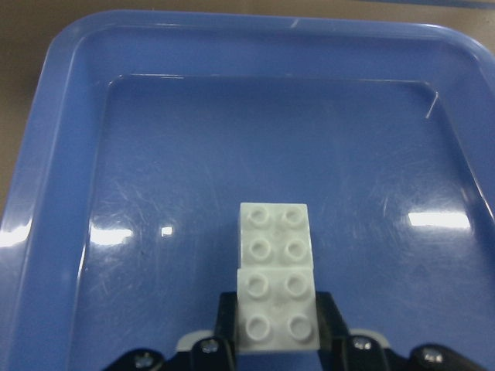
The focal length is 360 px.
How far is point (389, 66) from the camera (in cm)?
24.0
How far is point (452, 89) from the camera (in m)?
0.238
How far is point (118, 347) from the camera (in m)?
0.152
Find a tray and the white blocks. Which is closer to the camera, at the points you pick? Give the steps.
Tray: pixel (155, 194), depth ≈ 18.9 cm
White blocks: pixel (274, 278), depth ≈ 15.0 cm
Compare the depths: 15.0 < 18.9
Answer: white blocks
